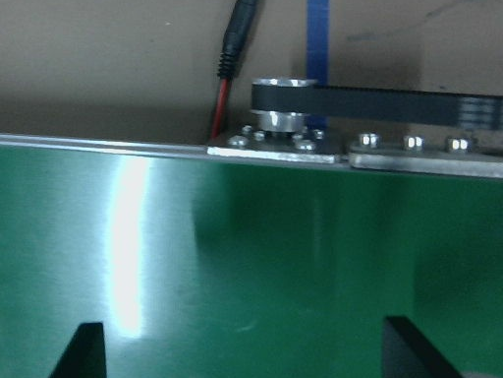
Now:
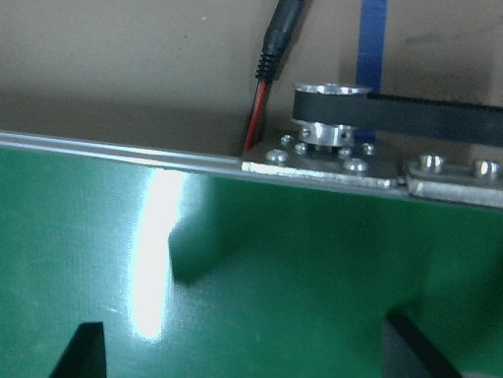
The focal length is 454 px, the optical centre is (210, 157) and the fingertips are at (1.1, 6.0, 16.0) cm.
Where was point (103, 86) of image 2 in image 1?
[78, 88]
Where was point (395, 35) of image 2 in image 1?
[337, 34]
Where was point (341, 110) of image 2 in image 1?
[293, 100]
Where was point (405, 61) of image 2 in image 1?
[347, 56]
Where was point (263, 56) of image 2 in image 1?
[223, 56]
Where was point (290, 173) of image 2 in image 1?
[249, 154]
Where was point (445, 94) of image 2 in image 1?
[382, 83]
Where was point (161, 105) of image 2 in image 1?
[133, 104]
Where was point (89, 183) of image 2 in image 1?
[75, 175]
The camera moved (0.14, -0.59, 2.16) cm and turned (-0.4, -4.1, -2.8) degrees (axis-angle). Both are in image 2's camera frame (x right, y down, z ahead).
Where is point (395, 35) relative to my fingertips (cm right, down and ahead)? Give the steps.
Match in image 1: (337, 34)
Lens distortion: small
Corrected for the turn = (337, 34) rotated by (0.4, 4.1, 2.8) degrees = (379, 35)
Parallax in x = 379 - 395 = -16 px
Pixels from centre = 379 - 210 = 169 px
Depth = (focal length × move right - pixels from centre × move ahead) / parallax = (454 × 0.14 - 169 × 2.16) / (-16) = (63.56 - 365.04) / (-16) = -301.48 / (-16) = 18.8 cm
Right of the camera = (x - centre x) × depth / focal length = (395 - 210) × 18.8 / 454 = 7.7 cm
Down from the camera = (y - centre y) × depth / focal length = (35 - 157) × 18.8 / 454 = -5.1 cm
From the fingertips = (right, down, depth) - fingertips = (7.7, -5.1, 18.8) - (1.1, 6.0, 16.0) = (6.6, -11.1, 2.8) cm
Between the fingers? no
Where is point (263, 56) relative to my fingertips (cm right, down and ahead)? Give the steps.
Match in image 1: (223, 56)
Lens distortion: small
Corrected for the turn = (223, 56) rotated by (0.4, 4.1, 2.8) degrees = (261, 54)
Parallax in x = 261 - 263 = -2 px, too small to triangulate
Estimated depth ≈ 19.6 cm
Right of the camera = (x - centre x) × depth / focal length = (263 - 210) × 19.6 / 454 = 2.3 cm
Down from the camera = (y - centre y) × depth / focal length = (56 - 157) × 19.6 / 454 = -4.4 cm
From the fingertips = (right, down, depth) - fingertips = (2.3, -4.4, 19.6) - (1.1, 6.0, 16.0) = (1.2, -10.4, 3.6) cm
Between the fingers? no
